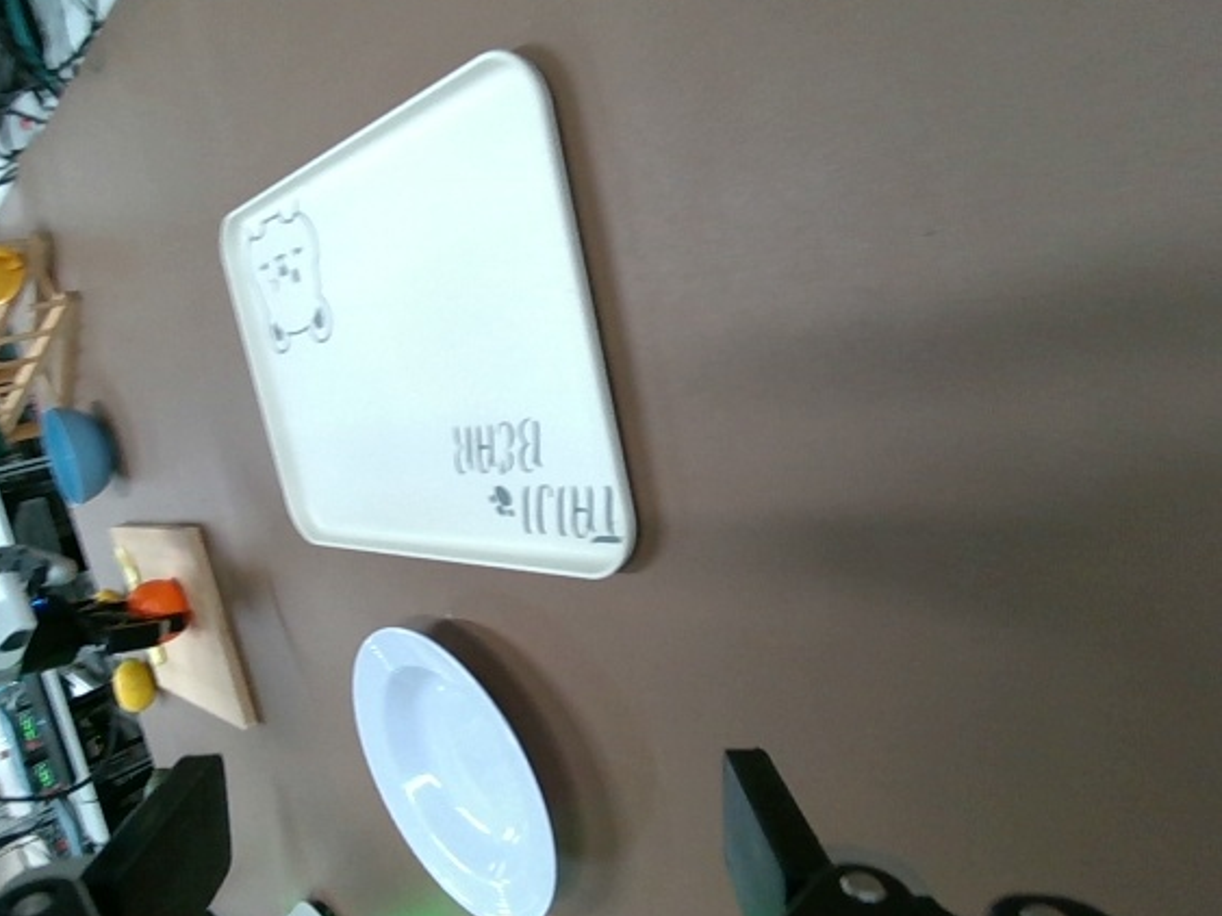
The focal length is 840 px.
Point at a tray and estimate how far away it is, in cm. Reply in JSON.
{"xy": [428, 346], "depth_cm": 51.2}
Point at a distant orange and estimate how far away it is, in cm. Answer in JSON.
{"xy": [159, 602], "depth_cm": 97.9}
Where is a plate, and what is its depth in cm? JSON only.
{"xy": [456, 808], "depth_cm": 62.1}
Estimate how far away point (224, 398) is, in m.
0.78
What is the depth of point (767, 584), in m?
0.37
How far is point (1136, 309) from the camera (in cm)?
24.7
